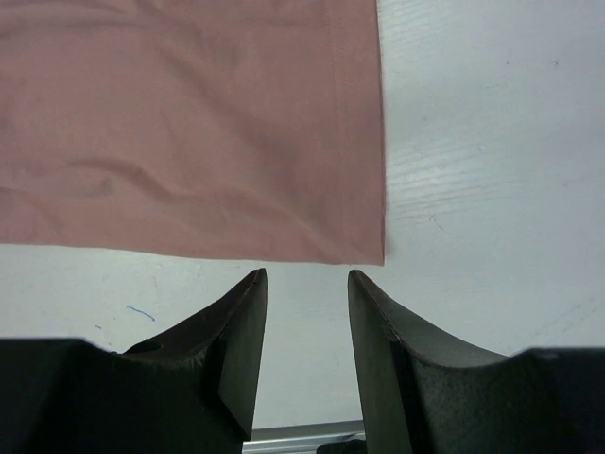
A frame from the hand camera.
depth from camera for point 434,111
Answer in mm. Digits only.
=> 216
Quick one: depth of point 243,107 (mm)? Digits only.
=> 224
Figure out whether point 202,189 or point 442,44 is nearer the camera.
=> point 442,44
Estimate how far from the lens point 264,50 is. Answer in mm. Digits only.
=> 211
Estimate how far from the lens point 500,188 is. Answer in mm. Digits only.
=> 229
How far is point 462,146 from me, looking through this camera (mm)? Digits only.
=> 221
